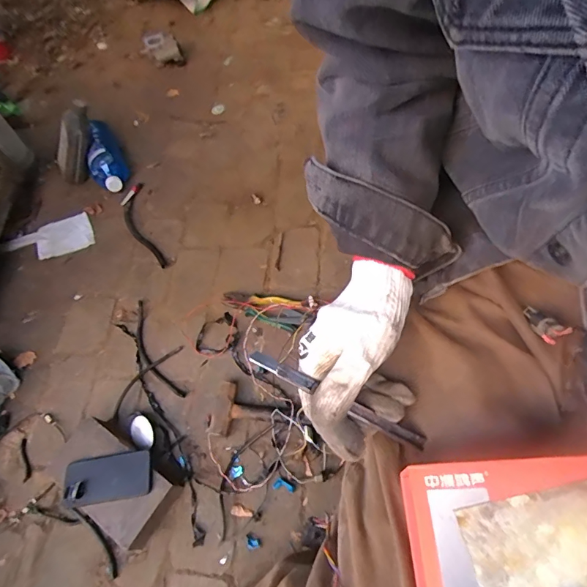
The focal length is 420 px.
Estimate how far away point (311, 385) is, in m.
0.32
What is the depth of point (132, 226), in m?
1.07
